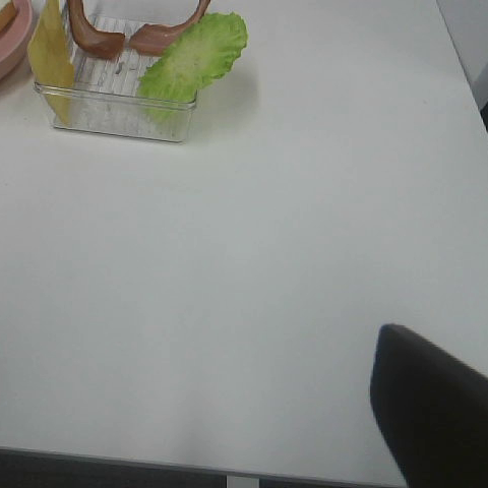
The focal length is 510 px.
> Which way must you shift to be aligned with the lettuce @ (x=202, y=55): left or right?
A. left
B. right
B
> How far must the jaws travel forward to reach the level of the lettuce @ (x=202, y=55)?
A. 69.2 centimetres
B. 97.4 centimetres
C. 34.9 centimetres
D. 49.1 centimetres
C
